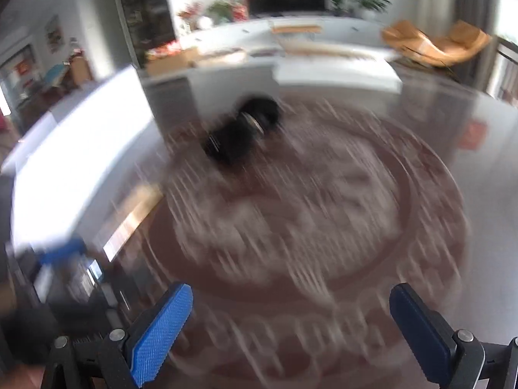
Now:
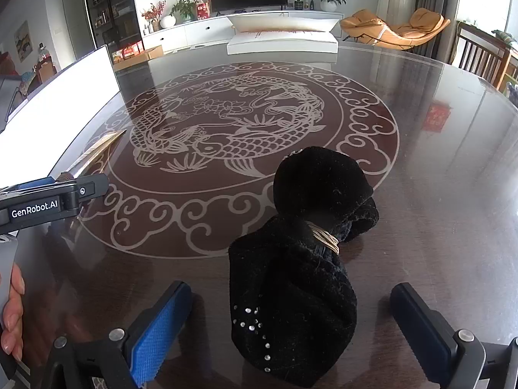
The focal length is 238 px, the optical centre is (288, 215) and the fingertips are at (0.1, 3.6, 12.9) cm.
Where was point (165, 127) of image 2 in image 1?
[210, 196]
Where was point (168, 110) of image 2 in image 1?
[213, 166]
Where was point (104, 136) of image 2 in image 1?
[137, 190]
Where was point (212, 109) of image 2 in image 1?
[266, 175]
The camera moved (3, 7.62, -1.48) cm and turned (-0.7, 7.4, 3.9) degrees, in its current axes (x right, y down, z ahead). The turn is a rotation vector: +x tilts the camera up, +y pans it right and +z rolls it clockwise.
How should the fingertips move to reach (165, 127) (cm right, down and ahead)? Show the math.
Match in image 1: (210, 196)
Lens distortion: too large to triangulate
Depth ≈ 20.9 cm
Right of the camera ≈ -12.7 cm
Down from the camera ≈ -9.0 cm
From the fingertips = (right, down, depth) - fingertips = (-12.7, -9.0, 20.9) - (0.1, 3.6, 12.9) = (-12.8, -12.6, 8.0) cm
If I closed now, would that point be between the fingertips? no
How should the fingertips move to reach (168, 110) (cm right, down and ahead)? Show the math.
Match in image 1: (213, 166)
Lens distortion: too large to triangulate
Depth ≈ 23.3 cm
Right of the camera ≈ -14.0 cm
Down from the camera ≈ -12.3 cm
From the fingertips = (right, down, depth) - fingertips = (-14.0, -12.3, 23.3) - (0.1, 3.6, 12.9) = (-14.1, -15.9, 10.4) cm
If I closed now, would that point be between the fingertips? no
